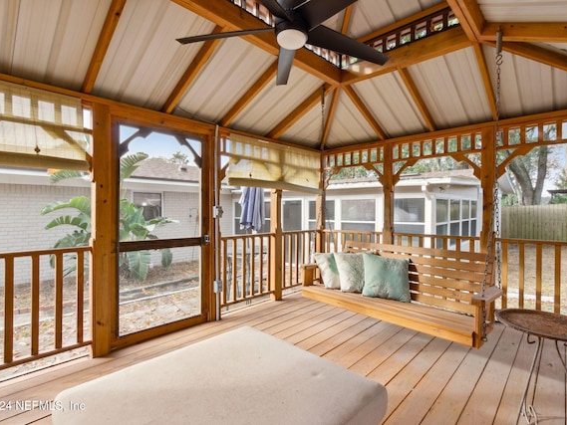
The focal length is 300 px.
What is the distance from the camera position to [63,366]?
2.76 meters

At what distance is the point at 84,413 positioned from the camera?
51.0 inches

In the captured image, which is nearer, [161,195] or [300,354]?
[300,354]

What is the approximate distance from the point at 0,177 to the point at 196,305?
429 cm

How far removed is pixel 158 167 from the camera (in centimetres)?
823

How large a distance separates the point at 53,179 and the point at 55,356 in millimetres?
3645

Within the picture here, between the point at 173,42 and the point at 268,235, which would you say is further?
the point at 268,235

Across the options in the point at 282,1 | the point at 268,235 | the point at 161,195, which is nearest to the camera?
the point at 282,1

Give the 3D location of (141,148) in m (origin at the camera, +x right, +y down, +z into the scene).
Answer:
(-3.20, -1.44, 6.83)

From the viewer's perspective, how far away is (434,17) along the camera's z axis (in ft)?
9.47

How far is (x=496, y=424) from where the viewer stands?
1859mm

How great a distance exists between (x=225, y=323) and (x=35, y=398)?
1.78 metres

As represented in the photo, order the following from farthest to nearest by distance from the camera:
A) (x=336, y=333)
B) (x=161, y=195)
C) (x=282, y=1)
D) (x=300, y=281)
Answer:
(x=161, y=195) → (x=300, y=281) → (x=336, y=333) → (x=282, y=1)

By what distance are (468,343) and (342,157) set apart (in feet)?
11.9

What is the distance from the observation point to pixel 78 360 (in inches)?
113

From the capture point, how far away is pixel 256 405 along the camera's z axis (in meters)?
1.32

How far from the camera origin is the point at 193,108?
3.55m

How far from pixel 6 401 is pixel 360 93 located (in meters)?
4.73

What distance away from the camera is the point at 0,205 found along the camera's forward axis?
6012 millimetres

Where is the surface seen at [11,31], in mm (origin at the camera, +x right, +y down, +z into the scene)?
(-2002, -1338, 2269)

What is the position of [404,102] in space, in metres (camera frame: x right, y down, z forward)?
(1.63, -1.49, 3.94)

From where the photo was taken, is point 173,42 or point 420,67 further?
point 420,67

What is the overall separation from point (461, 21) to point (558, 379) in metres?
3.00
